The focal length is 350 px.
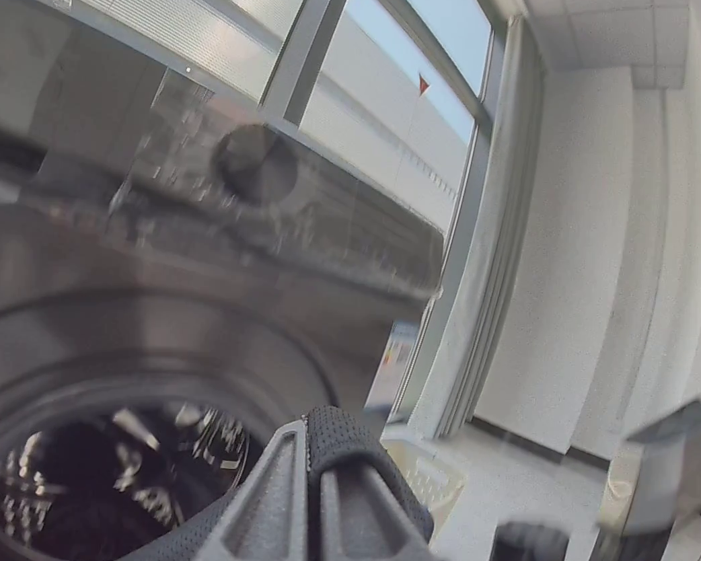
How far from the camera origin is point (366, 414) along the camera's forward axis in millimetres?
404

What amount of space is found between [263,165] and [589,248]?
255.6cm

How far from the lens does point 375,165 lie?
1504 mm

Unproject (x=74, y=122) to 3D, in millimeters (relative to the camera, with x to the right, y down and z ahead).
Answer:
(-144, -81, 137)

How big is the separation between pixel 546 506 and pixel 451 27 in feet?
8.485

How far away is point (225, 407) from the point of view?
265 mm

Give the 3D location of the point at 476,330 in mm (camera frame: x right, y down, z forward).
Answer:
(720, 292, 1971)

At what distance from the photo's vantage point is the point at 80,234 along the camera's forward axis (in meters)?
0.160

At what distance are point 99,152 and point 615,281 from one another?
2642 mm

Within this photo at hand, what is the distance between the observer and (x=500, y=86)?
2052 mm

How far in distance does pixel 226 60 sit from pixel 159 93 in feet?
3.260

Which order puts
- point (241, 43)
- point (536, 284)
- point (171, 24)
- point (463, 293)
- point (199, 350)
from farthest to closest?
point (536, 284) → point (463, 293) → point (241, 43) → point (171, 24) → point (199, 350)

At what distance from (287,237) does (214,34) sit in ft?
3.379

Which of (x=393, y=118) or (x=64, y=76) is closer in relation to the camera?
(x=64, y=76)

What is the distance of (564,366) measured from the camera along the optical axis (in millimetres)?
2122

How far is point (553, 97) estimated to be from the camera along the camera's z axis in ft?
7.819

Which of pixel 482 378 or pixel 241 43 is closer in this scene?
pixel 241 43

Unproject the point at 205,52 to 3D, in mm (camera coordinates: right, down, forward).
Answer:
(-435, -699, 878)

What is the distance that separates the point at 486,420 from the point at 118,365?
2.603 metres

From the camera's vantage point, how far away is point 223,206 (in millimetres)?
213

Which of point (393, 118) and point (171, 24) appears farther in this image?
point (393, 118)

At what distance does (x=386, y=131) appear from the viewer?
4.961 ft

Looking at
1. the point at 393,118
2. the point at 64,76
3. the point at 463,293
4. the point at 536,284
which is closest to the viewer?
the point at 64,76
